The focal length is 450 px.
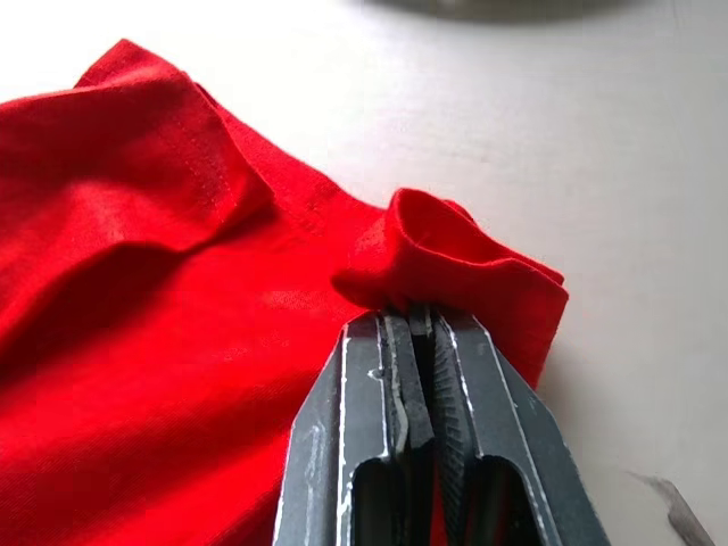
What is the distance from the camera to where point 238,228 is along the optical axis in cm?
12.9

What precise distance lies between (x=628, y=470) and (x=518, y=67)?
132mm

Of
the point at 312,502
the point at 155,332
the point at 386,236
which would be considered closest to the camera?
the point at 312,502

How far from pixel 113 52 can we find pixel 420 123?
0.104 m

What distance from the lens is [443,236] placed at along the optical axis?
9.5 centimetres

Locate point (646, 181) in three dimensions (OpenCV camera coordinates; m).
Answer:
(0.084, -0.027, 0.131)

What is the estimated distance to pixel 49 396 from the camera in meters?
0.104

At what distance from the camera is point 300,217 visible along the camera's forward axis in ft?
0.423

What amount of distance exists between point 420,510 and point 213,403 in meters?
0.054

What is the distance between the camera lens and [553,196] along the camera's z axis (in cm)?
13.2

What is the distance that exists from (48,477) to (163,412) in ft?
0.083

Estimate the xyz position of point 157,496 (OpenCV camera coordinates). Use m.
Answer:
(-0.043, 0.047, 0.092)

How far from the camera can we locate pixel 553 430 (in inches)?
2.43

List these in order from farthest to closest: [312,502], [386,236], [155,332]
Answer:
[155,332] > [386,236] > [312,502]

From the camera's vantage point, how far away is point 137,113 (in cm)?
13.5

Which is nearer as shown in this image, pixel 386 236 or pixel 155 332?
pixel 386 236

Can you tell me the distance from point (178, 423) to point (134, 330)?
31 mm

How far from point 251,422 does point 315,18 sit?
15.7cm

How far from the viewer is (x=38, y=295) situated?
11.6cm

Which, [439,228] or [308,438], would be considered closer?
[308,438]

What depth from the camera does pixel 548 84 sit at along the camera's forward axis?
153 millimetres

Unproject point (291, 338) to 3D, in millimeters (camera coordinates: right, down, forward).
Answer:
(-17, 16, 106)
